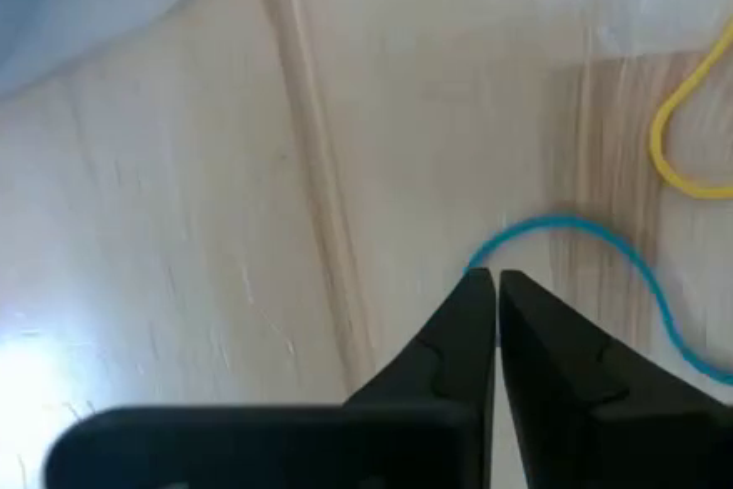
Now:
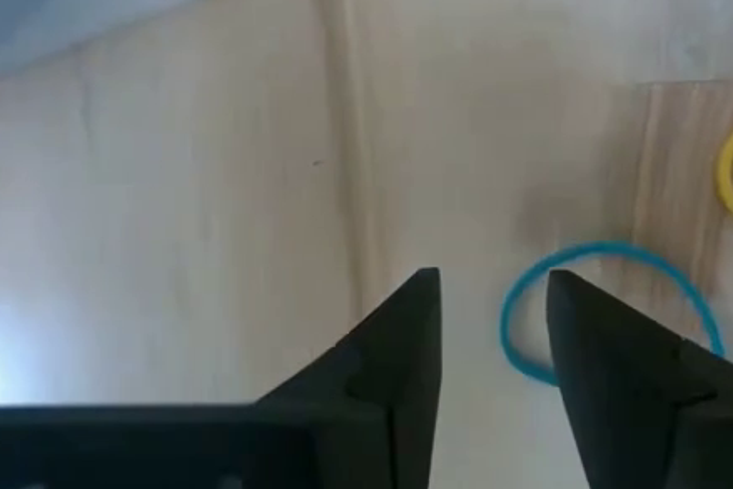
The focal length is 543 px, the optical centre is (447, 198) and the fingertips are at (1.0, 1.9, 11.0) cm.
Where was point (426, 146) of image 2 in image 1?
[379, 136]
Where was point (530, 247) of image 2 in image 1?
[481, 225]
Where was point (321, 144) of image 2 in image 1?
[282, 139]
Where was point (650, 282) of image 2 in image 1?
[598, 253]
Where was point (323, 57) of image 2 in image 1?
[278, 61]
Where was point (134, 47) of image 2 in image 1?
[113, 65]
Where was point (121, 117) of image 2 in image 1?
[107, 129]
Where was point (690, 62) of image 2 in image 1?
[616, 41]
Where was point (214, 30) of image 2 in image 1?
[181, 44]
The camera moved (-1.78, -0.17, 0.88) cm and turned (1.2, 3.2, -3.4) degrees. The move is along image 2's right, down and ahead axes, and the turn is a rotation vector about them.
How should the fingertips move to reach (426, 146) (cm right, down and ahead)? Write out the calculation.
In image 1: (379, 136)
Lens distortion: small
With the camera's turn undone = (379, 136) rotated by (-1.2, -3.2, 3.4) degrees = (352, 142)
Disparity in x = 352 - 426 = -74 px
Pixels from centre = 352 - 447 = -95 px
Depth = (focal length * move right - pixels from centre * move ahead) / disparity = (543 * (-1.78) - (-95) * 0.88) / (-74) = (-966.54 - (-83.6)) / (-74) = -882.94 / (-74) = 11.9 cm
Right of the camera = (x - centre x) * depth / focal length = (426 - 447) * 11.9 / 543 = -0.5 cm
Down from the camera = (y - centre y) * depth / focal length = (146 - 198) * 11.9 / 543 = -1.1 cm
From the fingertips = (right, down, depth) - fingertips = (-0.5, -1.1, 11.9) - (1.0, 1.9, 11.0) = (-1.5, -3.0, 0.9) cm
Between the fingers? no
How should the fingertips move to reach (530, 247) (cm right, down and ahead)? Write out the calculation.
In image 1: (481, 225)
Lens distortion: small
With the camera's turn undone = (481, 225) rotated by (-1.2, -3.2, 3.4) degrees = (449, 237)
Disparity in x = 449 - 530 = -81 px
Pixels from centre = 449 - 447 = 2 px
Depth = (focal length * move right - pixels from centre * move ahead) / disparity = (543 * (-1.78) - 2 * 0.88) / (-81) = (-966.54 - 1.76) / (-81) = -968.3 / (-81) = 12.0 cm
Right of the camera = (x - centre x) * depth / focal length = (530 - 447) * 12.0 / 543 = 1.8 cm
Down from the camera = (y - centre y) * depth / focal length = (247 - 198) * 12.0 / 543 = 1.1 cm
From the fingertips = (right, down, depth) - fingertips = (1.8, 1.1, 12.0) - (1.0, 1.9, 11.0) = (0.8, -0.8, 1.0) cm
Between the fingers? maybe
